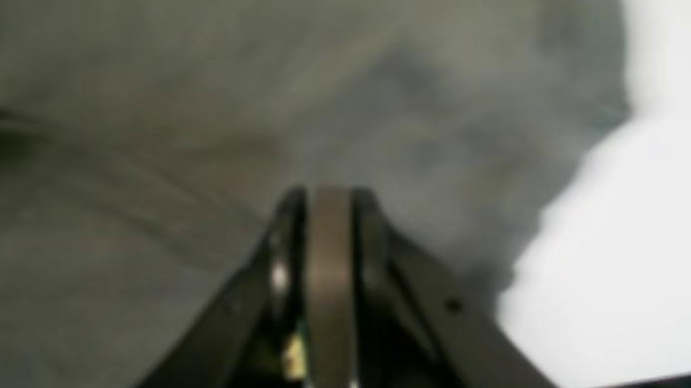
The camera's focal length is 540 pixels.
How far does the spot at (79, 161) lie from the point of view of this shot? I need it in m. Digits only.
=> 0.14
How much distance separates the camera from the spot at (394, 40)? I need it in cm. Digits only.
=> 17
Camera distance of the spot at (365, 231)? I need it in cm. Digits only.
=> 10
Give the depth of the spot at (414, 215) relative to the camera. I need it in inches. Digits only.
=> 8
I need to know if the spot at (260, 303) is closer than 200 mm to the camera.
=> yes
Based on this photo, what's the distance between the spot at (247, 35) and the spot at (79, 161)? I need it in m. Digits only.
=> 0.06
